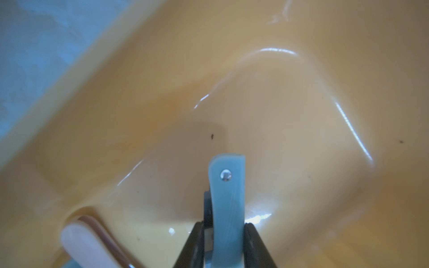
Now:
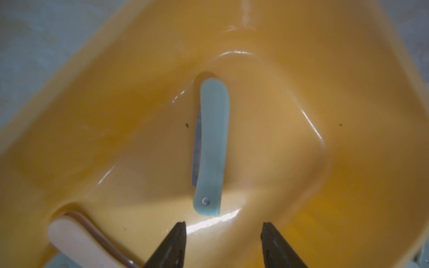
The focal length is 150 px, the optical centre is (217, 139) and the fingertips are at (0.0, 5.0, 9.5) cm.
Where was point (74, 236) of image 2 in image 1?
[86, 243]
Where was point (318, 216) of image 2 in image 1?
[360, 249]
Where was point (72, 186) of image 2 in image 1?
[88, 190]
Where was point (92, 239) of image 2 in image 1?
[104, 249]
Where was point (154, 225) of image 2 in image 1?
[168, 239]
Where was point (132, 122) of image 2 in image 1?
[152, 128]
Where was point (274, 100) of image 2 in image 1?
[313, 107]
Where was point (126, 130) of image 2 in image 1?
[146, 136]
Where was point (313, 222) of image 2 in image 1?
[352, 254]
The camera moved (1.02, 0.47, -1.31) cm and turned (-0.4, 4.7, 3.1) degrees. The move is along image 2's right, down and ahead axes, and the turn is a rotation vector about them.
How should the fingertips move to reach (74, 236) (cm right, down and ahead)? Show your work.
Same point in image 1: (86, 243)
Lens distortion: small
Corrected for the turn = (86, 243) rotated by (0.4, -4.7, -3.1) degrees = (70, 257)
Parallax in y = 257 - 236 = 21 px
Pixels from centre = 257 - 139 = 118 px
Depth = (focal length * move down - pixels from centre * move ahead) / parallax = (150 * 0.47 - 118 * (-1.31)) / 21 = (70.5 - (-154.58)) / 21 = 225.08 / 21 = 10.7 cm
Right of the camera ~ -10.3 cm
Down from the camera ~ 6.4 cm
From the fingertips = (right, down, depth) - fingertips = (-10.3, 6.4, 10.7) - (0.0, 5.0, 9.5) = (-10.3, 1.4, 1.2) cm
Between the fingers? no
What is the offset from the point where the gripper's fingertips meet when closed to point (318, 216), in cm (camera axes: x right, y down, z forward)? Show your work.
Same point in image 1: (360, 249)
Lens distortion: small
Corrected for the turn = (360, 249) rotated by (0.4, -4.7, -3.1) degrees = (343, 233)
Parallax in x = 343 - 318 = 25 px
Pixels from centre = 343 - 217 = 126 px
Depth = (focal length * move right - pixels from centre * move ahead) / parallax = (150 * 1.02 - 126 * (-1.31)) / 25 = (153 - (-165.06)) / 25 = 318.06 / 25 = 12.7 cm
Right of the camera ~ 8.5 cm
Down from the camera ~ 6.1 cm
From the fingertips = (right, down, depth) - fingertips = (8.5, 6.1, 12.7) - (0.0, 5.0, 9.5) = (8.5, 1.1, 3.2) cm
Between the fingers? no
